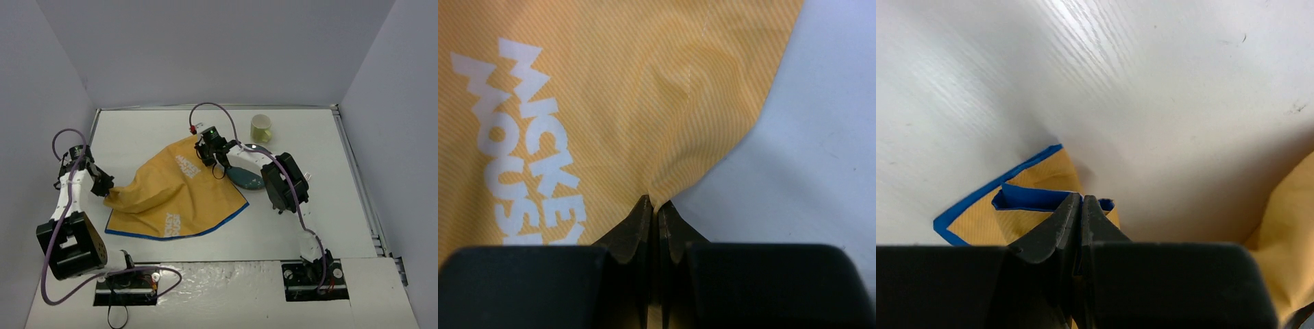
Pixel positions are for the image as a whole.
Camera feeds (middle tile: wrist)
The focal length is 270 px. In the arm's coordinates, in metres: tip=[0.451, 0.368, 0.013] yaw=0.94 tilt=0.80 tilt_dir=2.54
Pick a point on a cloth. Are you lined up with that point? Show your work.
Cloth: at (610, 103)
Going straight down, the gripper lands at: (654, 201)
Gap right in the image ≈ -0.023 m
Gap up in the image ≈ 0.053 m
Image right, in the arm's axes = (cos(yaw), sin(yaw)) = (cos(0.94), sin(0.94)) = (0.590, 0.808)
Image up, in the arm's axes = (-sin(yaw), cos(yaw)) = (-0.808, 0.590)
Move = gap right * image right + gap up * image up = -0.023 * (0.590, 0.808) + 0.053 * (-0.808, 0.590) = (-0.056, 0.013) m
Goal = tip + move = (0.451, 0.368) + (-0.056, 0.013) = (0.395, 0.381) m
Length of the move = sqrt((-0.056)^2 + 0.013^2) = 0.057 m
Lined up (within 0.02 m)? 0.057 >= 0.02, so no
